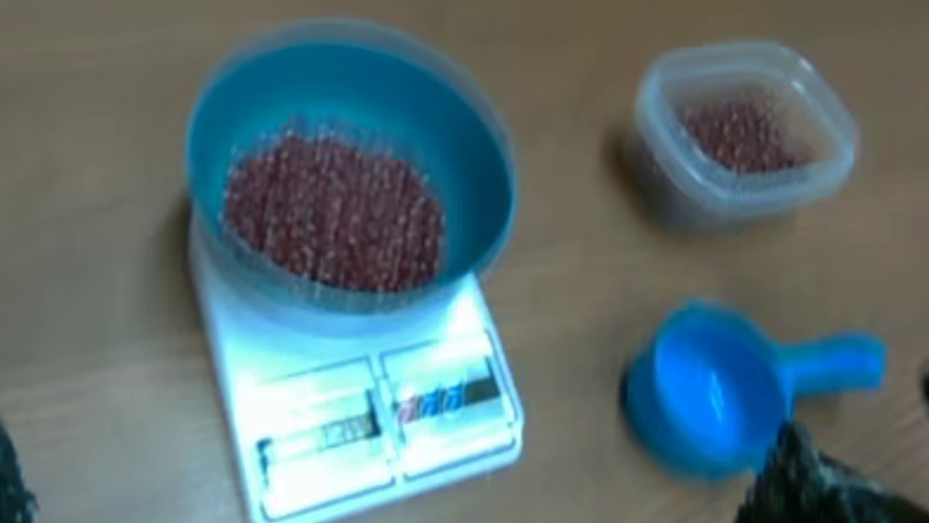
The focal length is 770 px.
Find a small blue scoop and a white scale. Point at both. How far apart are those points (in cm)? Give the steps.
Small blue scoop: at (713, 385), depth ≈ 47.5 cm
White scale: at (371, 406), depth ≈ 40.1 cm
Gap in the image plane ≈ 21.0 cm
Depth gap = 47.5 - 40.1 = 7.4 cm
Distance = sqrt(gap in the image plane^2 + depth gap^2) = sqrt(21.0^2 + 7.4^2) = 22.3 cm
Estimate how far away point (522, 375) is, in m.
0.456
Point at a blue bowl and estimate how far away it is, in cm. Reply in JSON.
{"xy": [335, 74], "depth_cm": 43.9}
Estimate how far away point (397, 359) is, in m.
0.416
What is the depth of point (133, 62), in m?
0.502
